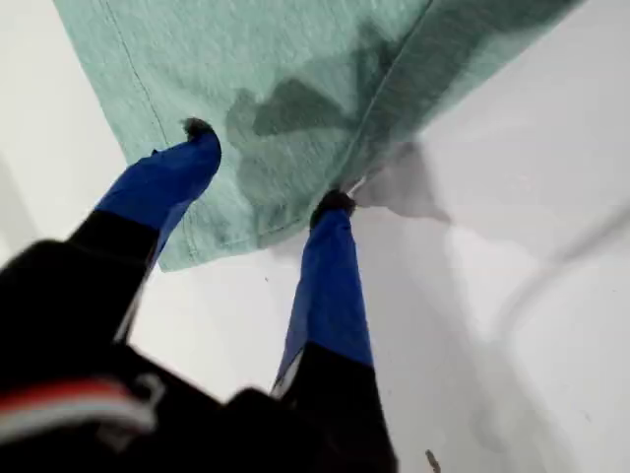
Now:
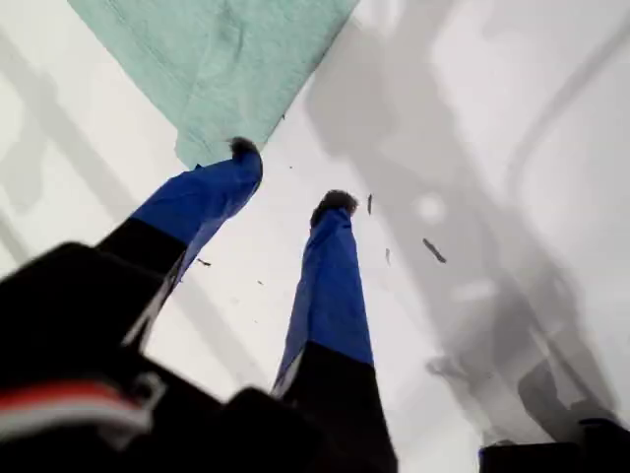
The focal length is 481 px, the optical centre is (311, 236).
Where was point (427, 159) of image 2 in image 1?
[439, 366]
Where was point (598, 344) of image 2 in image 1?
out of view
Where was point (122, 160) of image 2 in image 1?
[34, 196]
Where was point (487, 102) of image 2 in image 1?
[543, 343]
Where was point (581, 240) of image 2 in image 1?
out of view
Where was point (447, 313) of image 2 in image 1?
out of view
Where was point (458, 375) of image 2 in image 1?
out of view
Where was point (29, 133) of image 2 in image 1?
out of view
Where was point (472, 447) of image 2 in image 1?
out of view
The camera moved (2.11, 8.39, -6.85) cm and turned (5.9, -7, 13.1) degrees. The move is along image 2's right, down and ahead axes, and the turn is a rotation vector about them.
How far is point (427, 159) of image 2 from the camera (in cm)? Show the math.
In image 1: (439, 366)
Lens distortion: small
Without the rotation = (439, 366) rotated by (-5.9, 7, -13.1) degrees = (544, 385)
Disparity in y = 385 - 159 = 226 px
Pixels from centre = 385 - 236 = 149 px
Depth = (focal length · move down - pixels from centre · move ahead) / disparity = (481 · 8.39 - 149 · (-6.85)) / 226 = (4035.59 - (-1020.65)) / 226 = 5056.24 / 226 = 22.4 cm
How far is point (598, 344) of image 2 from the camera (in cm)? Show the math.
In image 1: out of view, so can't triangulate
Estimated depth ≈ 22.4 cm
